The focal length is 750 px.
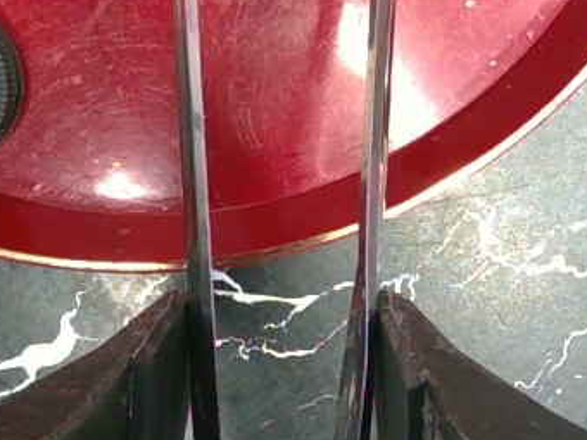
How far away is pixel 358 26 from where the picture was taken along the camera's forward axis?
202mm

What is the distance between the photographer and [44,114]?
0.202 m

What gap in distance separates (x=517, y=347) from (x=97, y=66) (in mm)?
146

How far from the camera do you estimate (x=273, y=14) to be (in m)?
0.201

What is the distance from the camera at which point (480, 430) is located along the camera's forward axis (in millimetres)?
76

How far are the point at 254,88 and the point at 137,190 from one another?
4.2 cm

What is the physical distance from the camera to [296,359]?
22.2cm

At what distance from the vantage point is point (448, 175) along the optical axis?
18.7 centimetres

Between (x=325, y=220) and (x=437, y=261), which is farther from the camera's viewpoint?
(x=437, y=261)

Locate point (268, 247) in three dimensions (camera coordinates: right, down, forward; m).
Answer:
(-0.006, 0.007, 0.189)

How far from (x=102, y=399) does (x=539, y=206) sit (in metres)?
0.161

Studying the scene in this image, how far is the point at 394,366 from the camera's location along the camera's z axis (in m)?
0.105

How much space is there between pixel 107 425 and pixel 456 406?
4.0 centimetres

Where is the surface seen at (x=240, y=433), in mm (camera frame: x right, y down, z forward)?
(-16, 64, 225)

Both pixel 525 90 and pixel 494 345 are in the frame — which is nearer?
pixel 525 90

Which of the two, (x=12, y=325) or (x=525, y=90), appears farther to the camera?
(x=12, y=325)

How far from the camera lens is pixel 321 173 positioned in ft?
0.683

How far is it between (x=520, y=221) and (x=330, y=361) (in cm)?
7.0

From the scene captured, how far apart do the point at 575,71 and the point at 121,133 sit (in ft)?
0.392

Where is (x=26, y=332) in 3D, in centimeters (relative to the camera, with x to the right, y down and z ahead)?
(-7.6, 3.2, 21.6)

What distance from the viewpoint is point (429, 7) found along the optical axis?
20.2 cm
